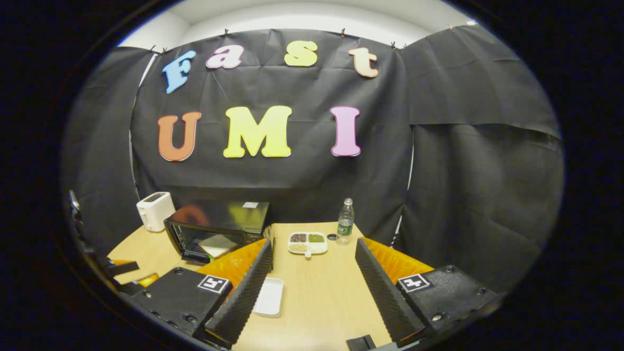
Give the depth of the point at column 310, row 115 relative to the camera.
82.5cm
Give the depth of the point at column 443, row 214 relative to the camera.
64.2cm
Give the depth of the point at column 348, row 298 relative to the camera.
34.0cm
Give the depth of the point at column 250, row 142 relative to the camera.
81.0cm
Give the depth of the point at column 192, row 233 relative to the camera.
48.8cm
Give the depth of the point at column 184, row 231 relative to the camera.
43.1cm
